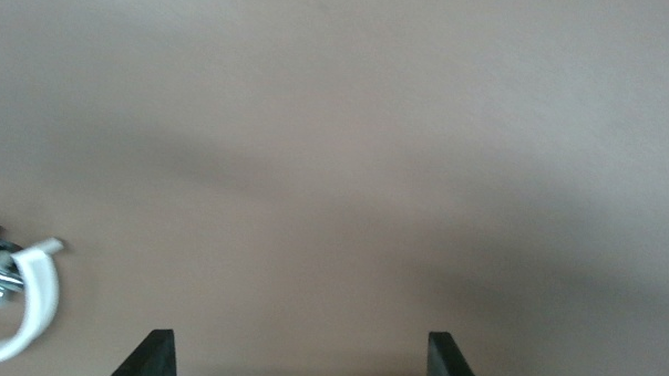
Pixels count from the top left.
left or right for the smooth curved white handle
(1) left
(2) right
(1)
